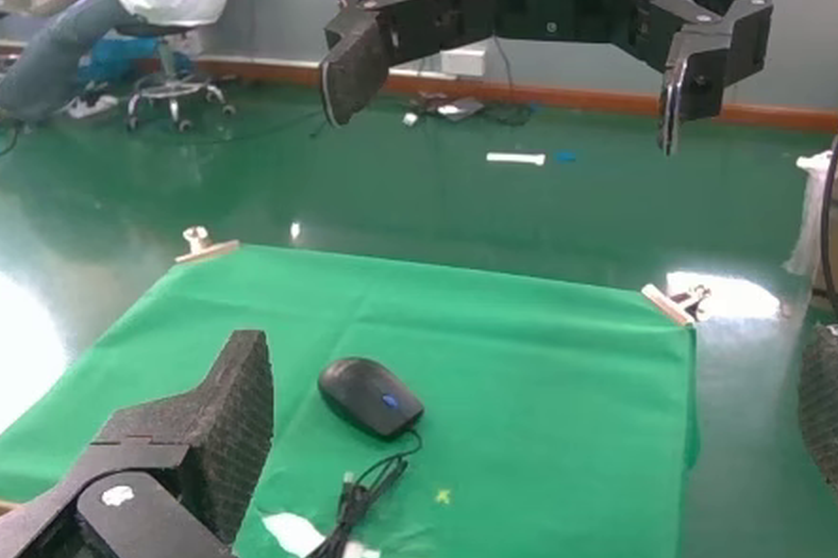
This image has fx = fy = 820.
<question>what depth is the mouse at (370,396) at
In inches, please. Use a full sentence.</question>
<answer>The z-distance from the camera to the mouse at (370,396) is 28.2in.</answer>
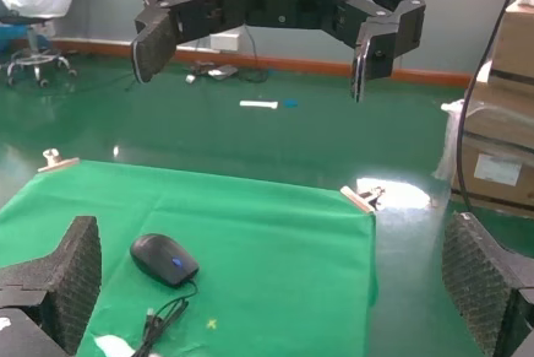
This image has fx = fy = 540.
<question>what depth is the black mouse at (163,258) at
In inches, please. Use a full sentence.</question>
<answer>The z-distance from the camera to the black mouse at (163,258) is 28.2in.</answer>
